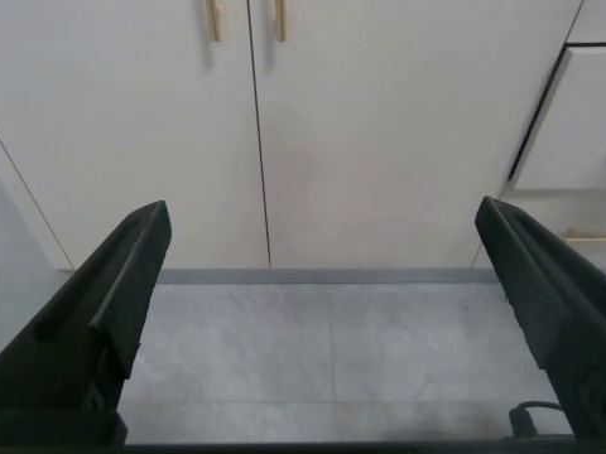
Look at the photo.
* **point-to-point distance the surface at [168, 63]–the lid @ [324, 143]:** No lid visible
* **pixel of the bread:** Can't see any bread
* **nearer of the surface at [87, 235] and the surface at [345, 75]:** The surface at [345, 75]
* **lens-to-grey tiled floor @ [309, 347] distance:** 35.3 inches
